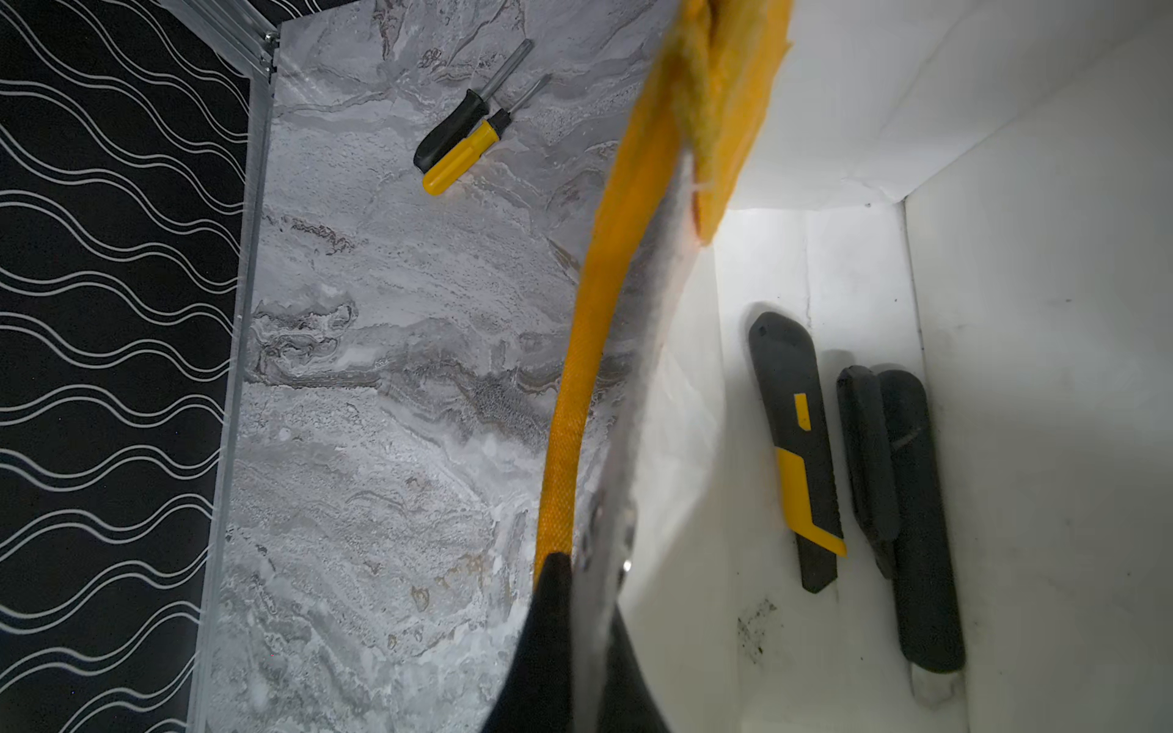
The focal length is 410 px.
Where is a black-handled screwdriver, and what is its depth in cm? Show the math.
Position in the image: (466, 115)
Edges: (418, 167), (533, 41)
Size in the image = √((533 − 418)² + (167 − 41)²) = 171 px
True size ≈ 14.6 cm
Distance = focal length × true size / size in the image = 410 × 14.6 / 171 = 35.0 cm
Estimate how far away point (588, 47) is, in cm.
35.2
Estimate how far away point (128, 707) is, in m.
0.308
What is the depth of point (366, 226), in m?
0.367
